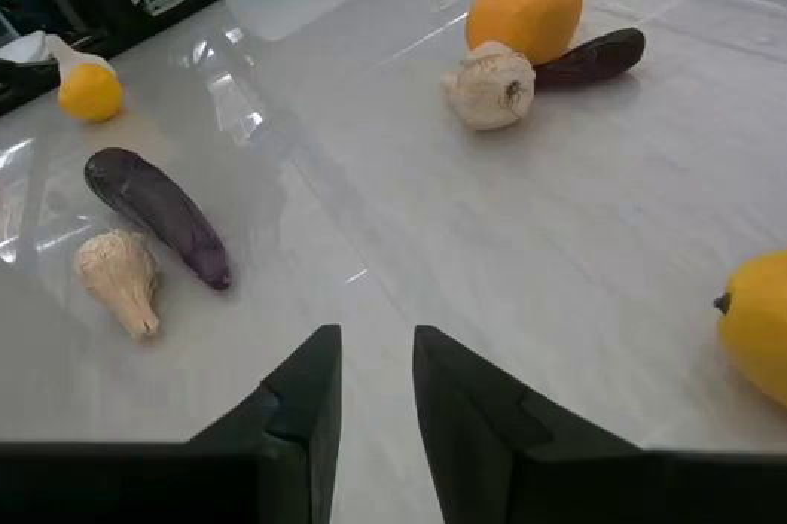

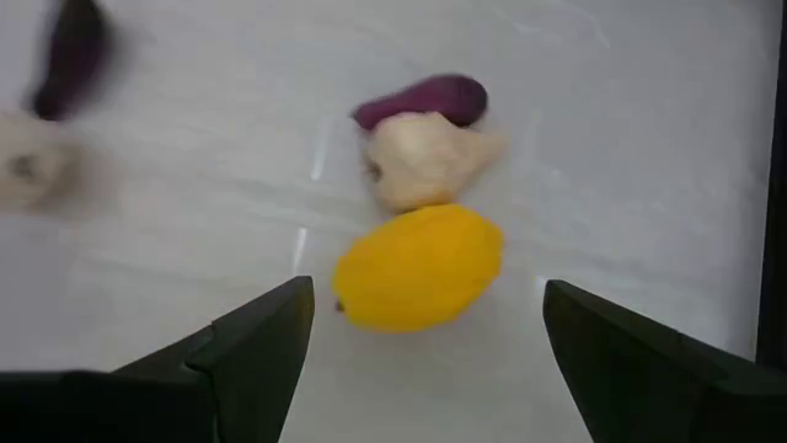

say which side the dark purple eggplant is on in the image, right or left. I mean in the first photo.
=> Left.
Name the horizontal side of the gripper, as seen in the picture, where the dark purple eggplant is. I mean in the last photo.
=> Left.
